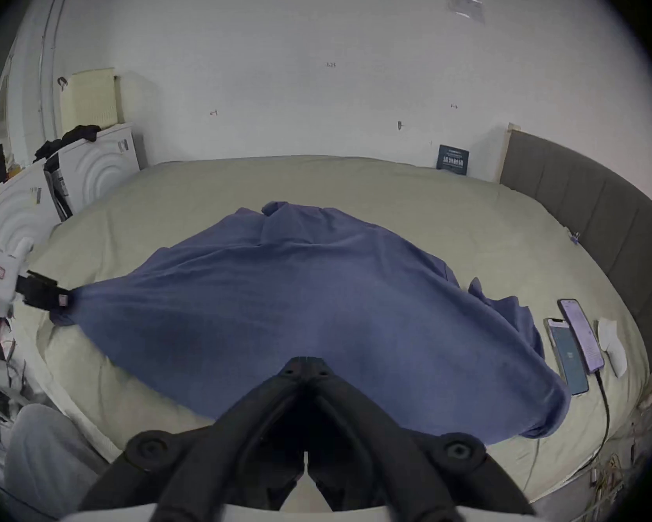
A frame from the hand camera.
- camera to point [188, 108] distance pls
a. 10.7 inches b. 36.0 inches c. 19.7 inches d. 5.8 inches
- b.
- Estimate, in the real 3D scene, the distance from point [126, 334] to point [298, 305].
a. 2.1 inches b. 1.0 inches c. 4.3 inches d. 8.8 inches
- d.
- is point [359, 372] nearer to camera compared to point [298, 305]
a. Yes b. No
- a.
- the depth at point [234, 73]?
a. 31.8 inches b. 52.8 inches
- a.
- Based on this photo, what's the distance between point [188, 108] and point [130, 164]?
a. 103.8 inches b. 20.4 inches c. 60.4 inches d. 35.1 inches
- b.
